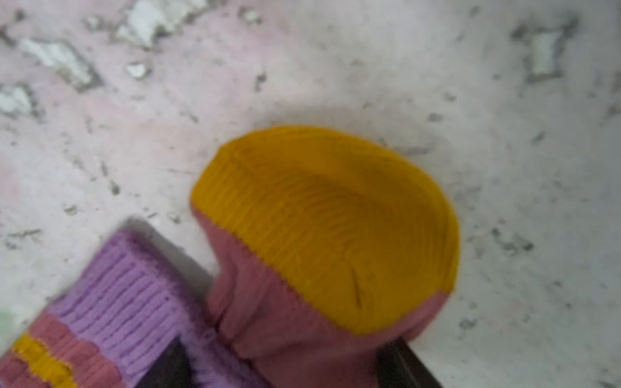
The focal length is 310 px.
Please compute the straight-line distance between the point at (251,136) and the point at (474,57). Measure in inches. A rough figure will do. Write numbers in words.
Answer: two inches
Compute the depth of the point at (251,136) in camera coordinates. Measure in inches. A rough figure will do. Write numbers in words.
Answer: three inches
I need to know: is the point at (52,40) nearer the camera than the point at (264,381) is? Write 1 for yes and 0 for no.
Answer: 1
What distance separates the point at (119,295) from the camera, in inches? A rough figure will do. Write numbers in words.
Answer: three inches
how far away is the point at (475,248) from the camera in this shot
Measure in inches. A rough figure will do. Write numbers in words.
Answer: three inches
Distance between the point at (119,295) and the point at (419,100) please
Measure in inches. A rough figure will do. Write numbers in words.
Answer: four inches
